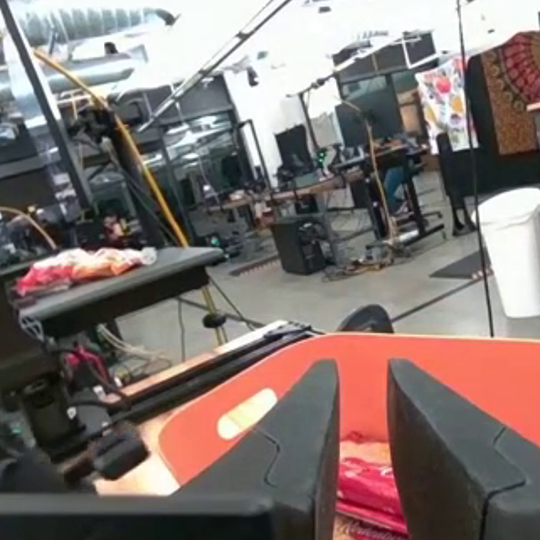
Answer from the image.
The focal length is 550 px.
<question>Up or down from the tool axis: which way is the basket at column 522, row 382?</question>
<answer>Move the gripper down.</answer>
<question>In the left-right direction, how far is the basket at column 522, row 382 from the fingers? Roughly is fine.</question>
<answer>Estimate: 0.12 m to the right.</answer>
